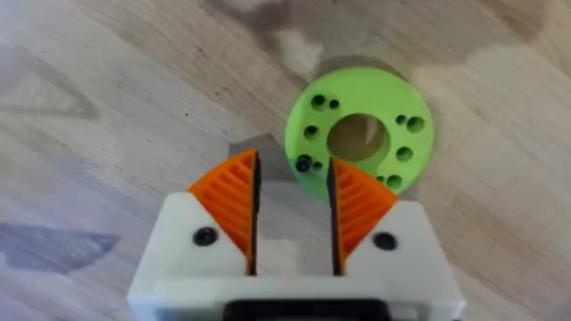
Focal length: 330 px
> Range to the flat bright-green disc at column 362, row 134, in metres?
Roughly 0.213 metres
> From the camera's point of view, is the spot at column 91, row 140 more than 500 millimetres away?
No
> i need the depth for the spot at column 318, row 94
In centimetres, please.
Roughly 19.5 centimetres
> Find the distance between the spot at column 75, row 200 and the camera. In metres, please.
Roughly 0.246 metres
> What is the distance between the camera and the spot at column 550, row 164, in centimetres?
Roughly 21.5 centimetres
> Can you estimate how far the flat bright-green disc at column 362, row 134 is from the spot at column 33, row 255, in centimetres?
Roughly 27.8 centimetres
